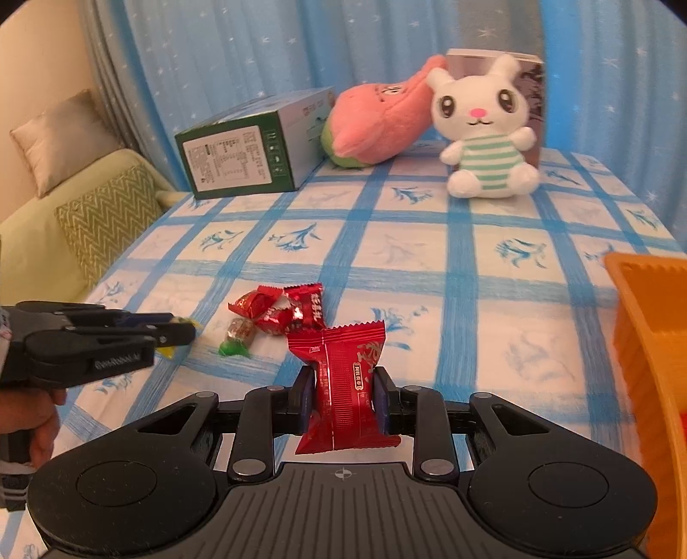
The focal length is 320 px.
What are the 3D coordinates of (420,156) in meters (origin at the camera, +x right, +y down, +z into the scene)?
(0.135, -0.243, 0.508)

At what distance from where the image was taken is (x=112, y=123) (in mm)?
1026

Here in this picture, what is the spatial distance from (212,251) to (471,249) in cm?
30.4

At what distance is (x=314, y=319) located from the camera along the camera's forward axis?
26.4cm

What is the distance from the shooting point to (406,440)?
168 millimetres

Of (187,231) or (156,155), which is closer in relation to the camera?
(187,231)

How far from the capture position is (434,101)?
34.9 centimetres

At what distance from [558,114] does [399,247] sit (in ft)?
1.722

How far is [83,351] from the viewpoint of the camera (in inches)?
4.87

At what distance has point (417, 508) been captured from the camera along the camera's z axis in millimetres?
46

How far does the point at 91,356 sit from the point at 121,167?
128.0cm

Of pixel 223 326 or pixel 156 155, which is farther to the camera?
pixel 156 155

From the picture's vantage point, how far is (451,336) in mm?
239

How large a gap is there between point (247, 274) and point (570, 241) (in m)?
0.360

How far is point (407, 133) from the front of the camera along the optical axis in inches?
17.47

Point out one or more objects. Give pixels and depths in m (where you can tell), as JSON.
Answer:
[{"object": "orange basket", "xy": [644, 344]}, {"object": "red snack packet", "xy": [346, 387], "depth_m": 0.129}]

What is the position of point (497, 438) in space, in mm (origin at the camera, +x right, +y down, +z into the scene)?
(36, 33, 64)

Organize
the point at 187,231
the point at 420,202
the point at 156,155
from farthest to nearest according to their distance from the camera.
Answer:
the point at 156,155 → the point at 187,231 → the point at 420,202
